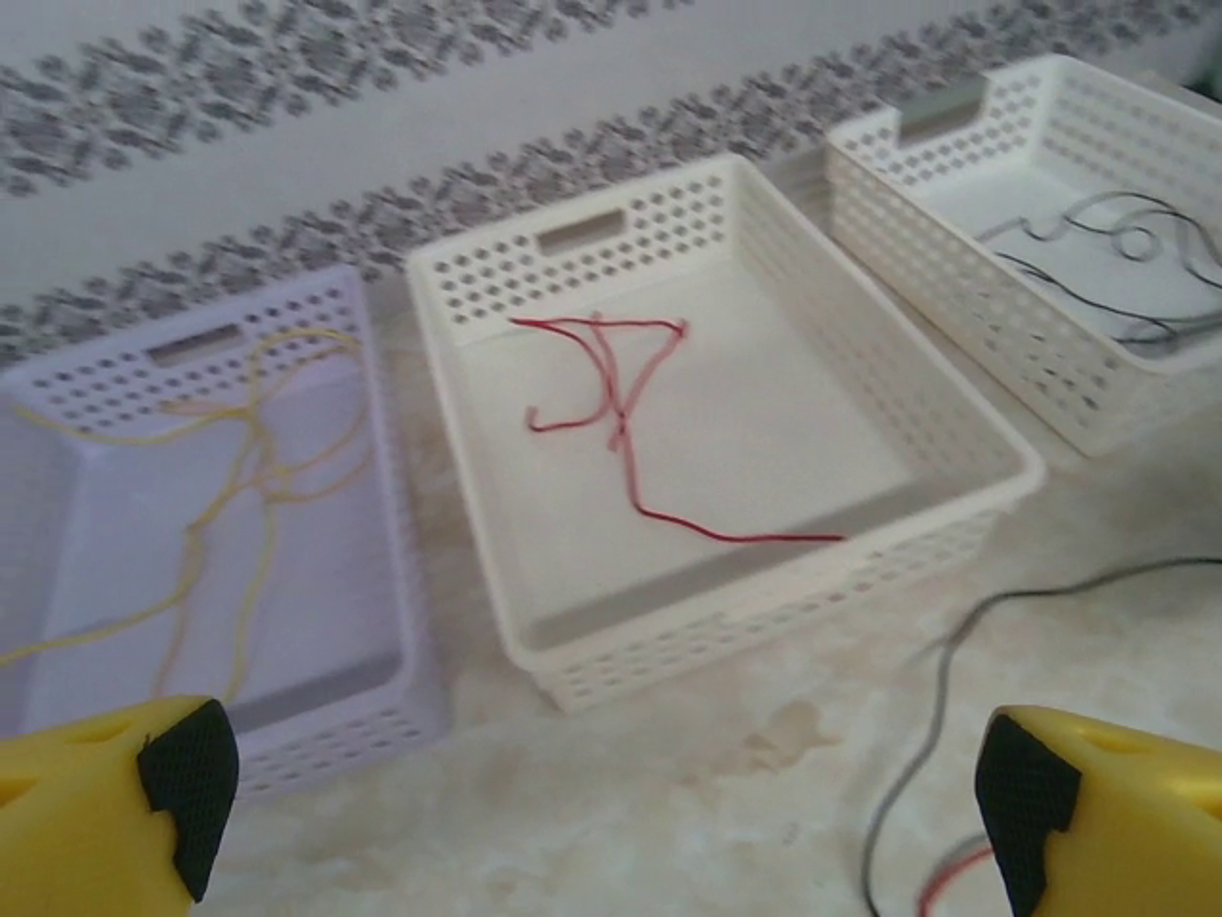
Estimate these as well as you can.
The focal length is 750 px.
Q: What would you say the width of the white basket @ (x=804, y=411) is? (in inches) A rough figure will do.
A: 10 in
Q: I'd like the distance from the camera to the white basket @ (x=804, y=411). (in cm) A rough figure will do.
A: 48 cm
